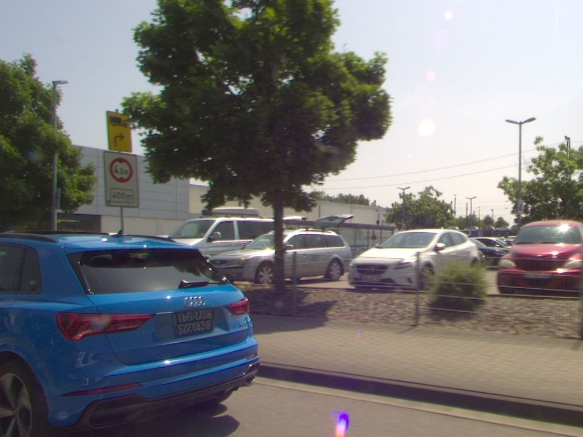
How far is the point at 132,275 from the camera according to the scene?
151 inches

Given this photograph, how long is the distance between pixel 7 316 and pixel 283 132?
7.29 meters

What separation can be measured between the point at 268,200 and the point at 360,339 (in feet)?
18.8

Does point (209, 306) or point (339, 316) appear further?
point (339, 316)

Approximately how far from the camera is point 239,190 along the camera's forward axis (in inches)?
453

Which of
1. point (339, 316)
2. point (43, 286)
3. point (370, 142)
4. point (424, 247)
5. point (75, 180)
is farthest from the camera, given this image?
point (75, 180)

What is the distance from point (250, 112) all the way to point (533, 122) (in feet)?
56.8

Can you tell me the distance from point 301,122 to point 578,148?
77.9 ft

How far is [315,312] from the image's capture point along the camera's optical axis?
10282mm

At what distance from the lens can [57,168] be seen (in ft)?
62.4

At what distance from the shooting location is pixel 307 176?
11086 mm

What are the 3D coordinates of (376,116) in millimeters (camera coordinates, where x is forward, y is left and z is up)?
(10960, -1704, 1946)

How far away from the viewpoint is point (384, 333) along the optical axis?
8062mm

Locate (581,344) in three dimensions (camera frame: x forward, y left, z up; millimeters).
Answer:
(6729, -3768, -1576)

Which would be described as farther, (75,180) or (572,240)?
(75,180)

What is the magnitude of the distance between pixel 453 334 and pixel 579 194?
895 inches

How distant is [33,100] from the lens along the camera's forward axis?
19237mm

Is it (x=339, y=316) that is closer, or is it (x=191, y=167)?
(x=339, y=316)

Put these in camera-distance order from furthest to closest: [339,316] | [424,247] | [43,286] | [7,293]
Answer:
1. [424,247]
2. [339,316]
3. [43,286]
4. [7,293]

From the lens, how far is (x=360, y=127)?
11141 mm

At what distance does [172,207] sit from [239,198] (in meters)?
34.2

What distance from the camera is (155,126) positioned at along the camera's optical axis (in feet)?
42.4

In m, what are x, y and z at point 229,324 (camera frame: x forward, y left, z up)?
(3.83, 0.41, -0.69)
